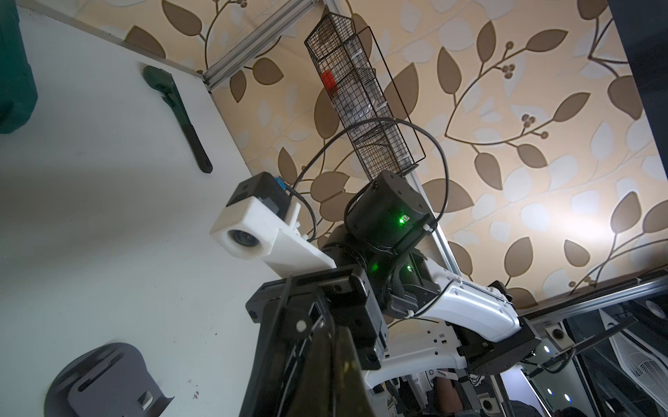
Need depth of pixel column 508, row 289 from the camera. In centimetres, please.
~68.4 centimetres

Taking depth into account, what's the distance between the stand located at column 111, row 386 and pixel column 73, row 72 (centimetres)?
~41.9 centimetres

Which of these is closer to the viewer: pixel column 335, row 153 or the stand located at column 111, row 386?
the stand located at column 111, row 386

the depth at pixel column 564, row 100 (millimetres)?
~572 millimetres

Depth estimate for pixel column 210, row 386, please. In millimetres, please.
~345 millimetres

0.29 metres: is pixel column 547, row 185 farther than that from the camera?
yes

